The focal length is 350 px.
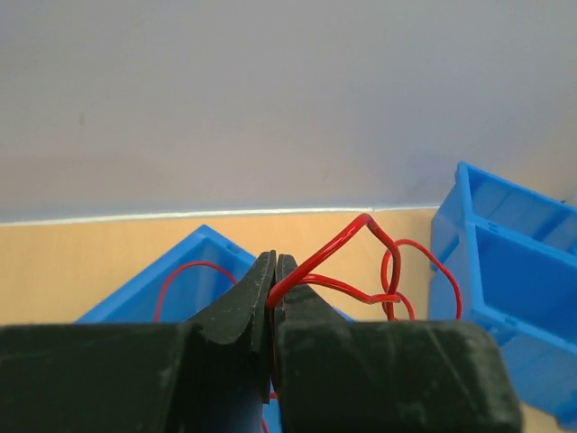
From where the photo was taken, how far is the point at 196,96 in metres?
0.368

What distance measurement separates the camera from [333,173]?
1.682 ft

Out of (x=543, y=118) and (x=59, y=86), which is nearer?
(x=59, y=86)

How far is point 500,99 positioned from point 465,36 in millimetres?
143

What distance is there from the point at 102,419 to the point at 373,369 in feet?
0.077

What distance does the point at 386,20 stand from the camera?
37.2 cm

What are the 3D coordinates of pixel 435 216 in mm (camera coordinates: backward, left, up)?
(-583, -240, 9)

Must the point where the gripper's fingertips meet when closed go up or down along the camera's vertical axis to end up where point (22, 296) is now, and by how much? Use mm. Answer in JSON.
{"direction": "down", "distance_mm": 56}

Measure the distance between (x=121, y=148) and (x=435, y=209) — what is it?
517 millimetres

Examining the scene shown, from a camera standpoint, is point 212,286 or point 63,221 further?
point 63,221

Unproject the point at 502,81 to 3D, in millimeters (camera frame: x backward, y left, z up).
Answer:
(-486, -295, 195)

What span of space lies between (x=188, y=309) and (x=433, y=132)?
415 mm

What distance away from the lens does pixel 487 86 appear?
48.3 cm

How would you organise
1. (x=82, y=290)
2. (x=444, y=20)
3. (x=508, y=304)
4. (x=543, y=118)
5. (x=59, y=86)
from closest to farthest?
(x=59, y=86) → (x=82, y=290) → (x=444, y=20) → (x=508, y=304) → (x=543, y=118)

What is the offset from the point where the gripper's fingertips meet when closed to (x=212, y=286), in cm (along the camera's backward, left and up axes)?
(-17.7, 6.7, -4.4)

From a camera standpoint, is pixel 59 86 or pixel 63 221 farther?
pixel 63 221

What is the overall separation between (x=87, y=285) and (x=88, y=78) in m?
0.202

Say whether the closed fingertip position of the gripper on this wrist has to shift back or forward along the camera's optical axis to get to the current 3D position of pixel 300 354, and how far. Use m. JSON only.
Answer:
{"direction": "back", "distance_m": 0.117}

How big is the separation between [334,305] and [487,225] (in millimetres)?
210

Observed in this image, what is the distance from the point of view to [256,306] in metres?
0.089

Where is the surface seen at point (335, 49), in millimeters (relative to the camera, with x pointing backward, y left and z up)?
(-377, -48, 185)

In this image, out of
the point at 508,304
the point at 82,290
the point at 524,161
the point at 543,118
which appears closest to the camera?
the point at 82,290

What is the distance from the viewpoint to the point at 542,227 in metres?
0.551

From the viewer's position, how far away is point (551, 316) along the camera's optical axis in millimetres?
463

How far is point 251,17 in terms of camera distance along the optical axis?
330 millimetres

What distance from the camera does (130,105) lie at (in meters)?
0.353

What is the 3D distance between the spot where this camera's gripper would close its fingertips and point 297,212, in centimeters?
38.3
